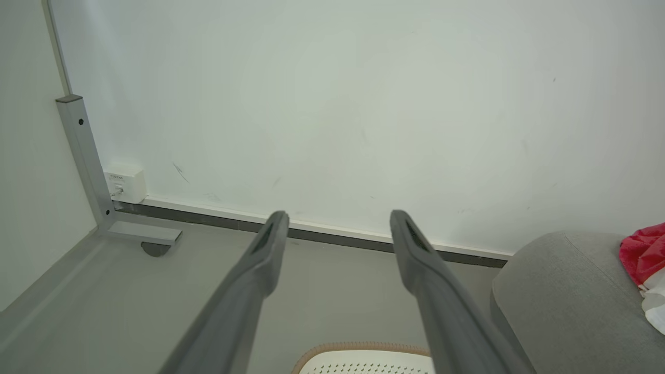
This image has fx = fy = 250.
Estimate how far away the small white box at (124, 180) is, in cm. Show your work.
Actual size ≈ 9.9 cm
Opposite edges: (123, 164), (127, 201)
Size in pixels = √((127 − 123)² + (201 − 164)²) = 37 px
Depth = focal length × actual size / size in pixels = 250 × 9.9 / 37 = 66.9 cm
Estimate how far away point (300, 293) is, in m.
0.641
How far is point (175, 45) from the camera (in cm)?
51.8
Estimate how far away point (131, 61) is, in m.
0.531
